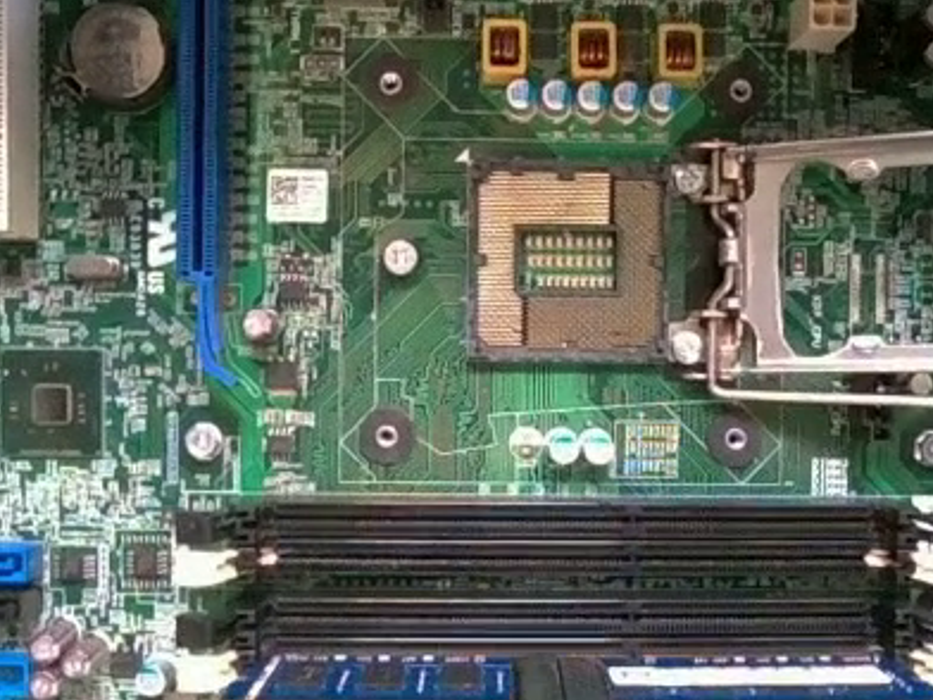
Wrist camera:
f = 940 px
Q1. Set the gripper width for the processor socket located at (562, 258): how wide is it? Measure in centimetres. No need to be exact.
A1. 4

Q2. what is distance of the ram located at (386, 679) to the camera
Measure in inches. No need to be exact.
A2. 7

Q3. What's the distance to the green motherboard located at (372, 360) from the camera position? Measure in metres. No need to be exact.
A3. 0.20

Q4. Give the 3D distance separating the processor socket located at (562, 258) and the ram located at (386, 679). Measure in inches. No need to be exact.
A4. 4

